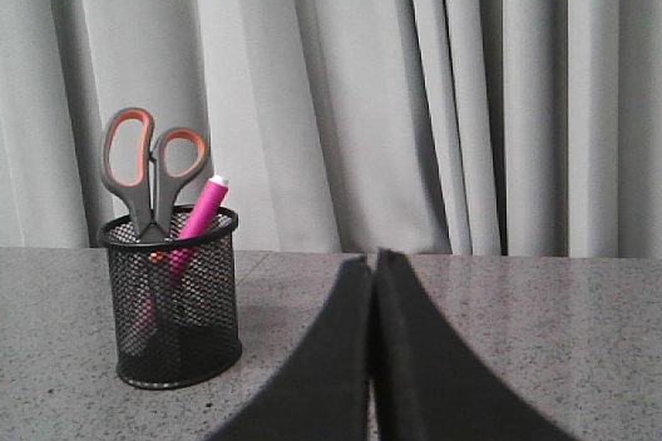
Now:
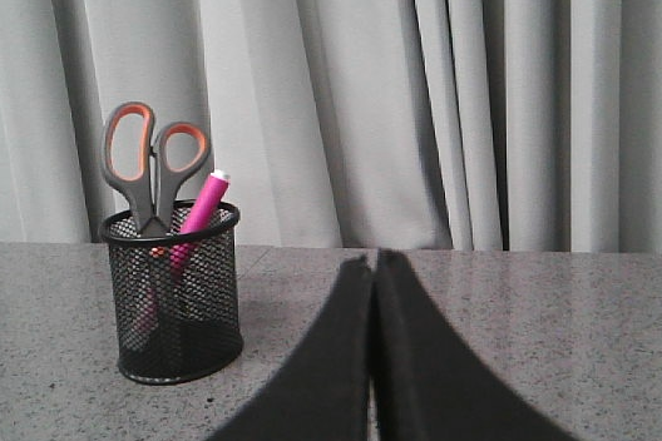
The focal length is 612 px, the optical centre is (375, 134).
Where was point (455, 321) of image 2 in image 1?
[454, 326]
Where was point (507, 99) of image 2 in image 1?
[505, 104]
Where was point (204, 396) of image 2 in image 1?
[203, 401]
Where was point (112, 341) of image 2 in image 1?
[110, 346]
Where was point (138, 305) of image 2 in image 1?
[137, 310]
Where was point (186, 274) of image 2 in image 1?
[185, 280]
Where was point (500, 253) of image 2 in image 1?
[499, 258]
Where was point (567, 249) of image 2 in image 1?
[565, 255]
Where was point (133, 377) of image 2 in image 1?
[132, 382]
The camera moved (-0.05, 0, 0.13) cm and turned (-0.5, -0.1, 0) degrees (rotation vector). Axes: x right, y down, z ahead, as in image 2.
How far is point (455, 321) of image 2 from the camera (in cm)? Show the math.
Match in image 1: (454, 326)
Lens distortion: small
With the camera's turn undone = (454, 326) rotated by (0.5, 0.1, 0) degrees = (455, 320)
Parallax in y = 320 - 321 = -1 px, too small to triangulate
Depth ≈ 45.9 cm
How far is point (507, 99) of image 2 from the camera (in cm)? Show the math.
Match in image 1: (505, 104)
Lens distortion: small
With the camera's turn undone = (505, 104) rotated by (0.5, 0.1, 0) degrees = (506, 99)
Parallax in x = 506 - 507 = -1 px, too small to triangulate
Depth ≈ 59.6 cm
